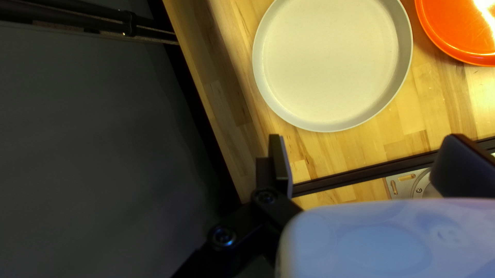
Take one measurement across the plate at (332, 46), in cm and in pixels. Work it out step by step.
Actual size ≈ 24.8 cm
Edge pixels: (253, 66), (409, 66)
Apparent size = 409 − 253 = 156 px
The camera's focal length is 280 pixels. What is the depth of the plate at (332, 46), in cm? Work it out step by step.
Distance from the camera = focal length × actual size / apparent size = 280 × 24.8 / 156 = 44.5 cm
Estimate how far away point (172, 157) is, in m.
0.577
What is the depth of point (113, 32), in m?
0.514
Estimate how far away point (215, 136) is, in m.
0.558
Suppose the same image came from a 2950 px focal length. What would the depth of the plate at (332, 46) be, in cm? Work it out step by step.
Distance from the camera = focal length × actual size / apparent size = 2950 × 24.8 / 156 = 469.0 cm
